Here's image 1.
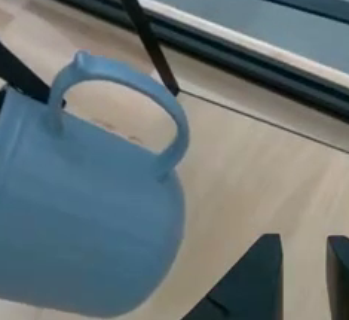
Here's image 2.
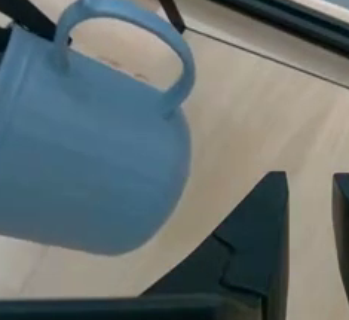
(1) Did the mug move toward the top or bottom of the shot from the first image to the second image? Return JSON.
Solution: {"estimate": "top"}
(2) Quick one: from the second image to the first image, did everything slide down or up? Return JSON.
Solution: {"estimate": "down"}
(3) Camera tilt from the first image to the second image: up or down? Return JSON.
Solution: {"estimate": "down"}
